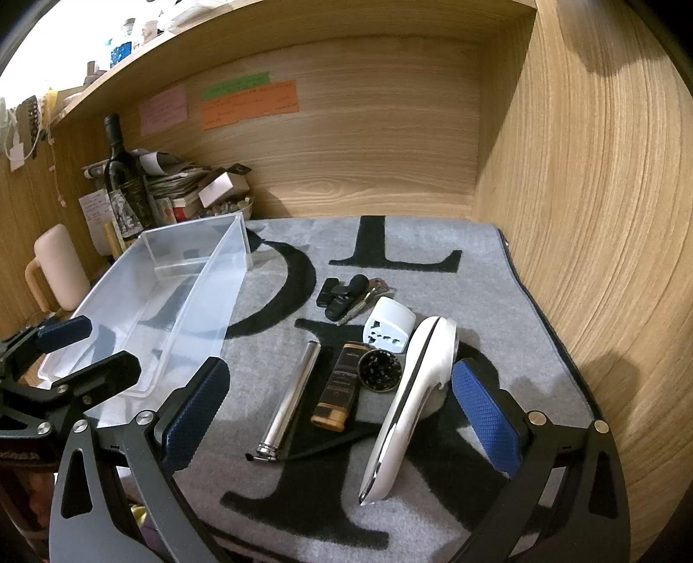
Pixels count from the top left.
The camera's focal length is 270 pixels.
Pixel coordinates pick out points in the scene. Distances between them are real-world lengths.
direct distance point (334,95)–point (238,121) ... 18.7 cm
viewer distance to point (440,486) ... 12.2 cm
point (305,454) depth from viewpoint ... 15.1 cm
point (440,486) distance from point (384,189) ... 45.4 cm
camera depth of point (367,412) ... 17.6 cm
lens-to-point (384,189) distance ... 46.1 cm
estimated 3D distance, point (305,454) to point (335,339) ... 11.0 cm
